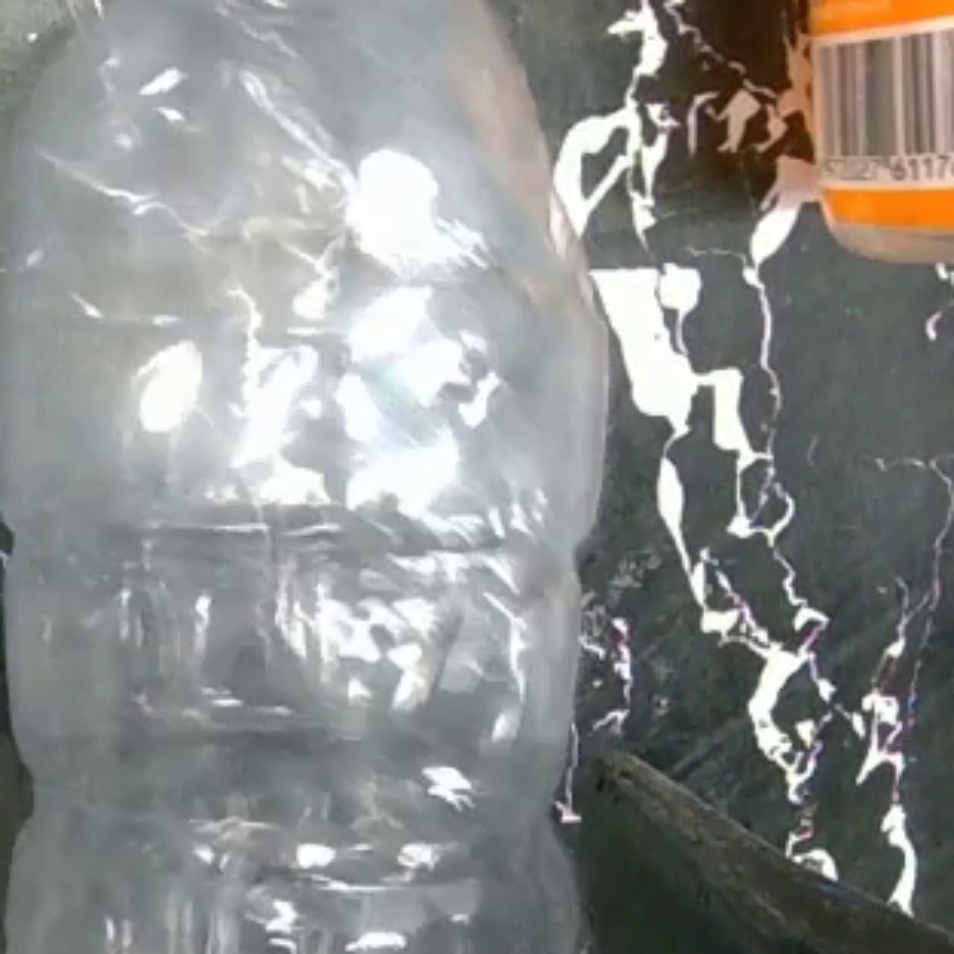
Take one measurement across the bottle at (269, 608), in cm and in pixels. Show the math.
Physical span ≈ 6.0 cm
Endpoints: (7, 608), (576, 608)
Span in the image = 576 - 7 = 569 px
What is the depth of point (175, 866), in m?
0.13
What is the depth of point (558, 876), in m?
0.14
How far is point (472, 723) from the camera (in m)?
0.13
